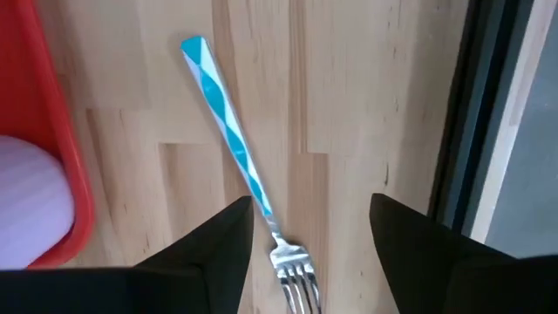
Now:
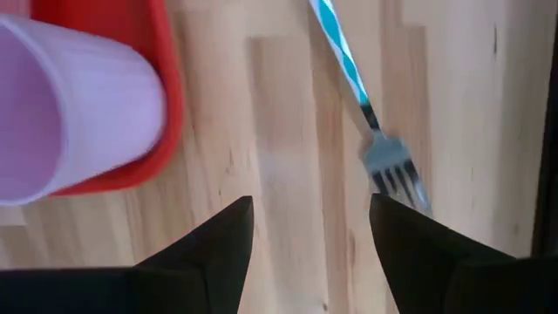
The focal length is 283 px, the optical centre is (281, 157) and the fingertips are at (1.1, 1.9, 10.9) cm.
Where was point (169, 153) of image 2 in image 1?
[87, 233]
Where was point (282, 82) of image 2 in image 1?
[196, 186]
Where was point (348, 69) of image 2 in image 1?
[254, 190]
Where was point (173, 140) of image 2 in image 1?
[89, 222]
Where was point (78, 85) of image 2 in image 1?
out of view
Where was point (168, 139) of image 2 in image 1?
[84, 221]
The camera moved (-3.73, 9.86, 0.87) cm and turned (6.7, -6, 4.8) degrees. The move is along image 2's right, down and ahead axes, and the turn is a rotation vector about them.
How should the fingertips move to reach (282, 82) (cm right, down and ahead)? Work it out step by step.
In image 1: (196, 186)
Lens distortion: small
With the camera's turn undone = (196, 186) rotated by (-6.7, 6, -4.8) degrees = (230, 225)
Shift in y = 225 - 82 = 143 px
Pixels from centre = 225 - 157 = 68 px
Depth = (focal length * move down - pixels from centre * move ahead) / shift = (283 * 9.86 - 68 * 0.87) / 143 = (2790.38 - 59.16) / 143 = 2731.22 / 143 = 19.1 cm
Right of the camera = (x - centre x) * depth / focal length = (282 - 281) * 19.1 / 283 = 0.1 cm
Down from the camera = (y - centre y) * depth / focal length = (82 - 157) * 19.1 / 283 = -5.1 cm
From the fingertips = (right, down, depth) - fingertips = (0.1, -5.1, 19.1) - (1.1, 1.9, 10.9) = (-1.0, -7.0, 8.2) cm
Would closing now pinch that exact spot? no
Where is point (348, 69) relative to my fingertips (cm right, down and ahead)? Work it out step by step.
In image 1: (254, 190)
Lens distortion: small
With the camera's turn undone = (254, 190) rotated by (-6.7, 6, -4.8) degrees = (288, 225)
Shift in y = 225 - 69 = 156 px
Pixels from centre = 225 - 157 = 68 px
Depth = (focal length * move down - pixels from centre * move ahead) / shift = (283 * 9.86 - 68 * 0.87) / 156 = (2790.38 - 59.16) / 156 = 2731.22 / 156 = 17.5 cm
Right of the camera = (x - centre x) * depth / focal length = (348 - 281) * 17.5 / 283 = 4.1 cm
Down from the camera = (y - centre y) * depth / focal length = (69 - 157) * 17.5 / 283 = -5.4 cm
From the fingertips = (right, down, depth) - fingertips = (4.1, -5.4, 17.5) - (1.1, 1.9, 10.9) = (3.0, -7.3, 6.6) cm
Would closing now pinch that exact spot? no
